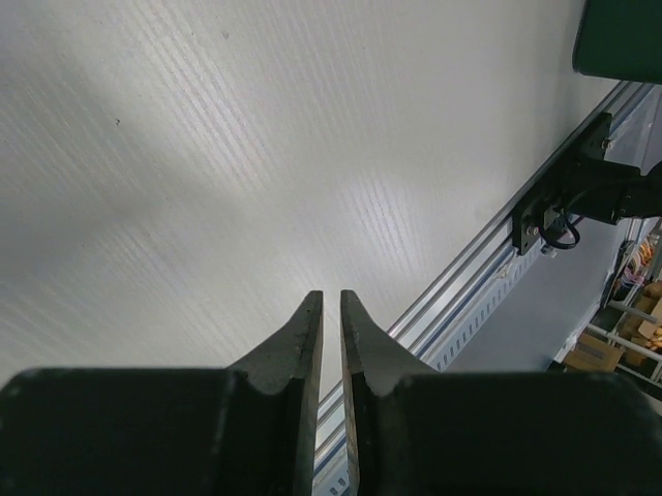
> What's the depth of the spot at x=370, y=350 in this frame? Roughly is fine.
I'd estimate 9 centimeters.
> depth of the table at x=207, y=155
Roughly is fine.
Depth: 18 centimeters.
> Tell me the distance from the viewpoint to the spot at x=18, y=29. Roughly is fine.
Roughly 12 centimeters from the viewpoint.
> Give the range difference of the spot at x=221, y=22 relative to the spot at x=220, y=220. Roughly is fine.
Approximately -3 centimeters.
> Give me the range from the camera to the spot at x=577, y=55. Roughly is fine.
About 37 centimeters.
